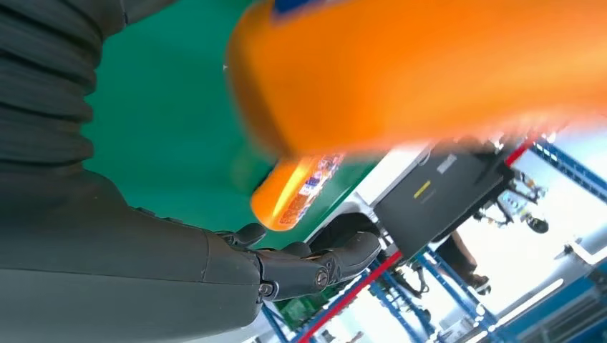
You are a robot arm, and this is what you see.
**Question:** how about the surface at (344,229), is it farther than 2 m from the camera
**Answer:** nope

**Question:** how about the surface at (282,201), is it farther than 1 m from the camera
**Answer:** nope

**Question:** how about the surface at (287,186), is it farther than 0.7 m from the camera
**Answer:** nope

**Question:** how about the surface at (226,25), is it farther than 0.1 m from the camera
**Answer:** yep

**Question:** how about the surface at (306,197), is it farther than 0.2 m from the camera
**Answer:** yep

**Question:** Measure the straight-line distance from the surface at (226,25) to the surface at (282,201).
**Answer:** about 26 cm

